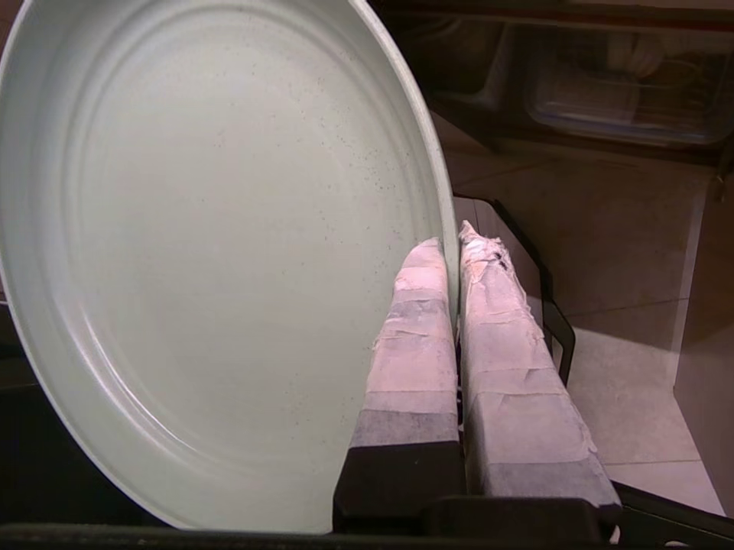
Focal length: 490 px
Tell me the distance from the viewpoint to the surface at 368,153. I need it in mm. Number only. 154
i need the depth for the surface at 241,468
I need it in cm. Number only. 19.9
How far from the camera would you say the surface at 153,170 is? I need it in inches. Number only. 7.5
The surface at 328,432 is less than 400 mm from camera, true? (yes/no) Yes
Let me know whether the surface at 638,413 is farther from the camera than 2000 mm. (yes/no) No
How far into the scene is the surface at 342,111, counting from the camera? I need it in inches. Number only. 6.1
